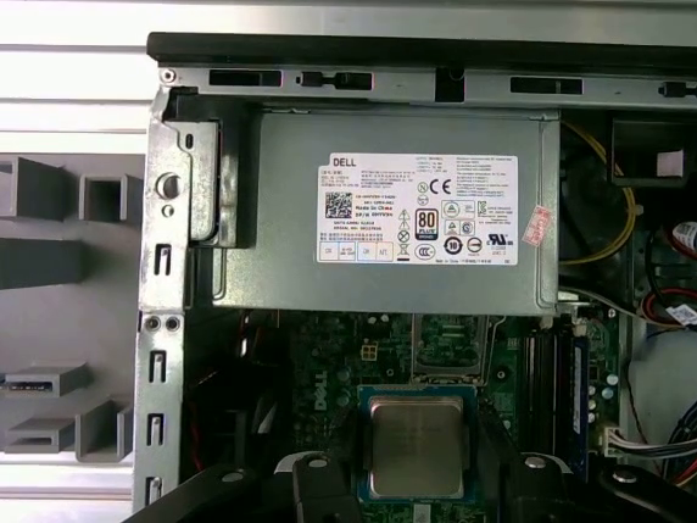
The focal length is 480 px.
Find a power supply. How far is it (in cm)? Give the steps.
Pixel: (390, 212)
Endpoints: (256, 205), (554, 214)
Size in the image = sqrt((554 - 256)^2 + (214 - 205)^2) = 298 px
True size: about 11.5 cm
Depth = focal length * true size / size in the image = 480 * 11.5 / 298 = 18.5 cm
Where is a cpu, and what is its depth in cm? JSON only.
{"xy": [417, 448], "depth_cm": 14.9}
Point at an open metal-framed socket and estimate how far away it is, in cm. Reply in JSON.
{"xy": [445, 351], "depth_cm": 32.6}
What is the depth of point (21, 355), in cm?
33.4
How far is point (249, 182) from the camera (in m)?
0.183
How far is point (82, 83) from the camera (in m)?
0.348
